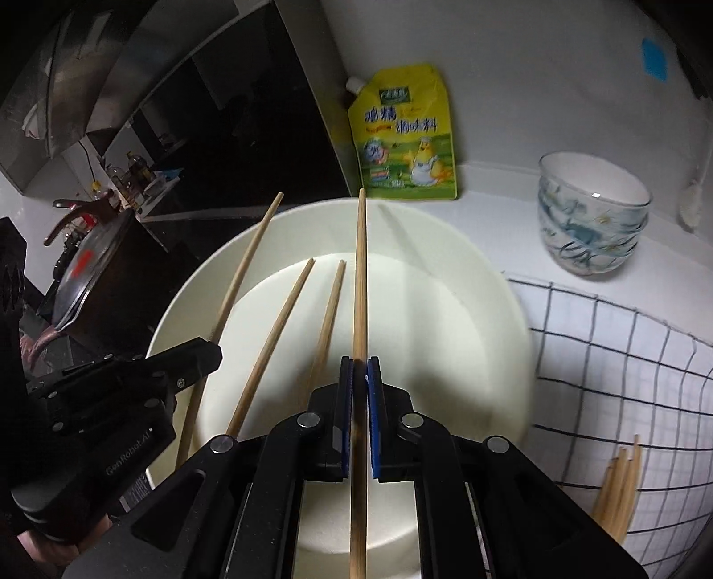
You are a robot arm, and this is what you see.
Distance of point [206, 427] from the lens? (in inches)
Roughly 7.8in.

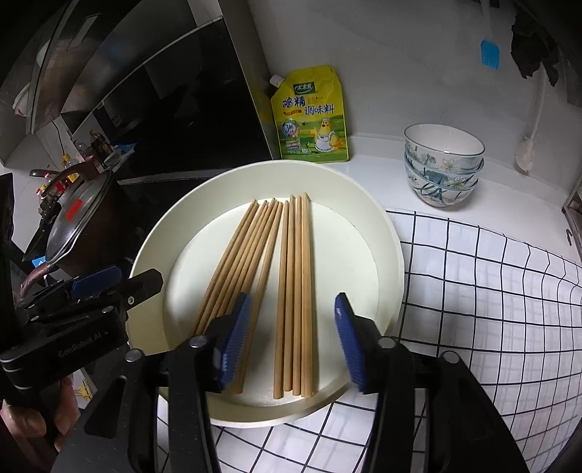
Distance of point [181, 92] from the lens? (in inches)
Roughly 11.3in.

